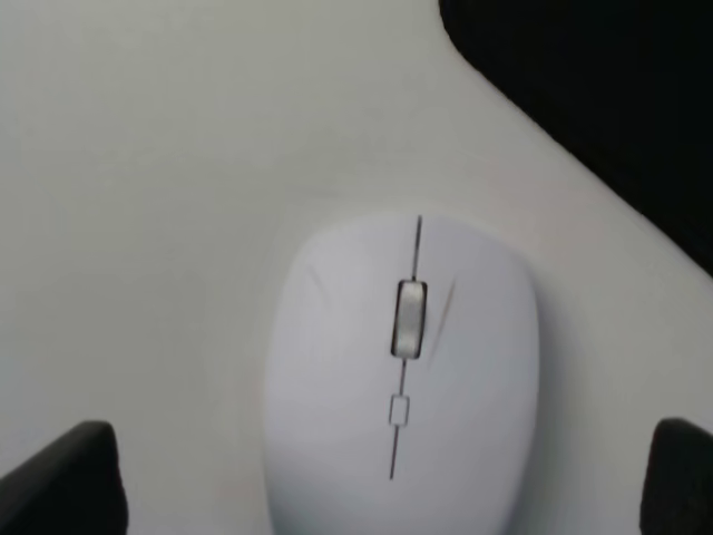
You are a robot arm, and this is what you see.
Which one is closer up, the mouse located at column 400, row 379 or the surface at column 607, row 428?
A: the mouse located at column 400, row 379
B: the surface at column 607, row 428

A: the mouse located at column 400, row 379

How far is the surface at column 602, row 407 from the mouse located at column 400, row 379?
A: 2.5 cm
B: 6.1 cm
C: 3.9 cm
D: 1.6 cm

B: 6.1 cm

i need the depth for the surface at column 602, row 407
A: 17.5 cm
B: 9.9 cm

A: 17.5 cm

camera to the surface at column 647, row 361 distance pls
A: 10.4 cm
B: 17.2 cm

B: 17.2 cm

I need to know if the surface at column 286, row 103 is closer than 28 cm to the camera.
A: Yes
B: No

A: Yes

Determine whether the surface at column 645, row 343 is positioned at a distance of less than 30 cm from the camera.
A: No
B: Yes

B: Yes

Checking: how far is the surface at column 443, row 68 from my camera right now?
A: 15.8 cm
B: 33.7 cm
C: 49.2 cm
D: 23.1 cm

A: 15.8 cm

